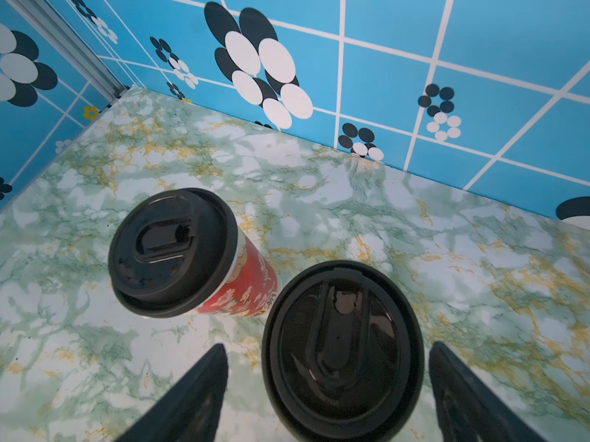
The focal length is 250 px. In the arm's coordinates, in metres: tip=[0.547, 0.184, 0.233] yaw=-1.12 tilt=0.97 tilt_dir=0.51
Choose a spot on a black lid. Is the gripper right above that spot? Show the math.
Black lid: pixel (342, 341)
Going straight down, the gripper lands at: (328, 358)
Offset right in the picture ≈ 0.008 m
Offset up in the picture ≈ 0.007 m
Picture right, in the arm's axes = (cos(yaw), sin(yaw)) = (cos(-1.12), sin(-1.12)) = (0.436, -0.900)
Picture up, in the arm's axes = (-sin(yaw), cos(yaw)) = (0.900, 0.436)
Move = offset right × picture right + offset up × picture up = 0.008 × (0.436, -0.900) + 0.007 × (0.900, 0.436) = (0.010, -0.004) m
New position = tip + move = (0.547, 0.184) + (0.010, -0.004) = (0.557, 0.180) m
Length of the move = √(0.010² + (-0.004)²) = 0.011 m
Lined up (within 0.02 m)? 0.011 < 0.02, so yes
